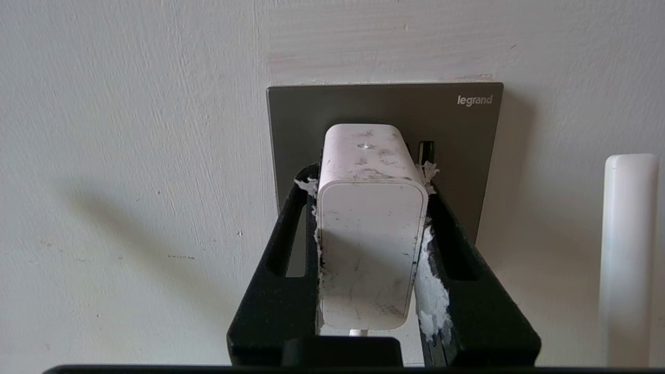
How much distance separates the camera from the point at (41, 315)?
7.7 inches.
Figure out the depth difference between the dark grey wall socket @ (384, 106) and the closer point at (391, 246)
1.4 inches.
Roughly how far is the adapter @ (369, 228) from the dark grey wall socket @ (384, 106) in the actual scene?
2.4 inches.
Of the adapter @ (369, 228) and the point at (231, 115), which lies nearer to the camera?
The adapter @ (369, 228).
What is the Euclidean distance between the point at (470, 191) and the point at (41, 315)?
9.7 inches.
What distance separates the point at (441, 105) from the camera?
5.4 inches.
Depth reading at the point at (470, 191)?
5.9 inches.
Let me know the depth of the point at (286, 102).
5.5 inches.
